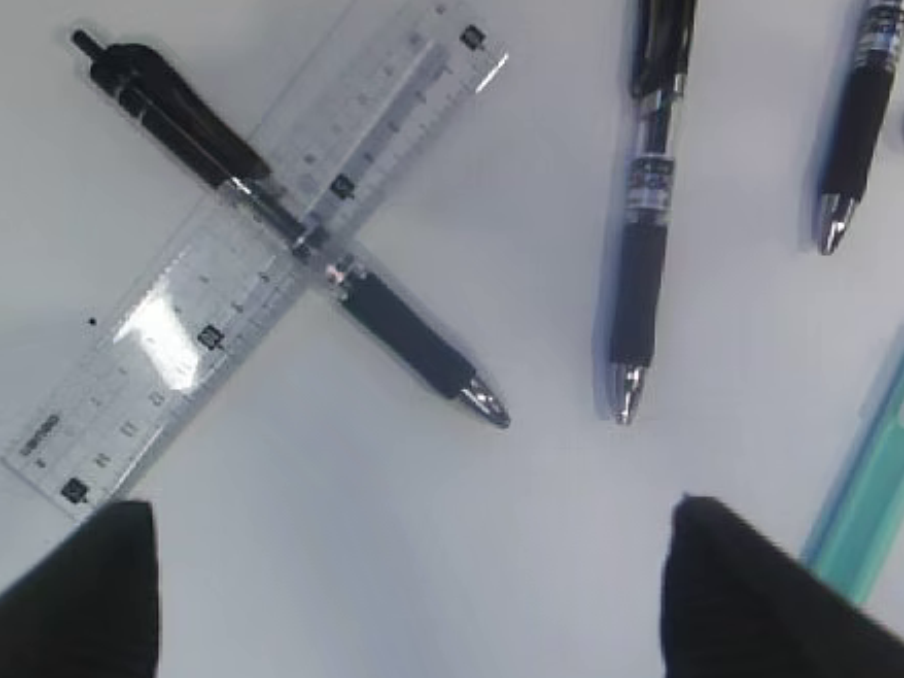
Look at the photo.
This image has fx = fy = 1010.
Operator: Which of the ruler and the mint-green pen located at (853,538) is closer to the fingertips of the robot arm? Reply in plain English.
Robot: My pick is the ruler.
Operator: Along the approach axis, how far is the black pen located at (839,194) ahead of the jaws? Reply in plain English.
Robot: Approximately 6.9 inches.
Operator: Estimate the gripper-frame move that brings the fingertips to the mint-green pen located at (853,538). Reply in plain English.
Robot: You'd move 4.8 inches to the right, 3.4 inches down and 5.3 inches forward.
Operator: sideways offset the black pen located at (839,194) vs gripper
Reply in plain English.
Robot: I'd say 4.7 inches to the right.
